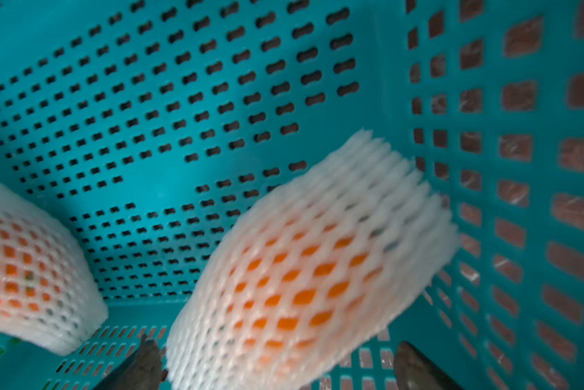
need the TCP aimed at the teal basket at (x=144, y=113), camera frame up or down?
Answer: Head up to aim at the teal basket.
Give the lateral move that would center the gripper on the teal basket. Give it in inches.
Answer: Estimate: 3.0 inches to the left.
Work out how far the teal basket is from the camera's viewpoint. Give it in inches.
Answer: Somewhere near 5.3 inches.
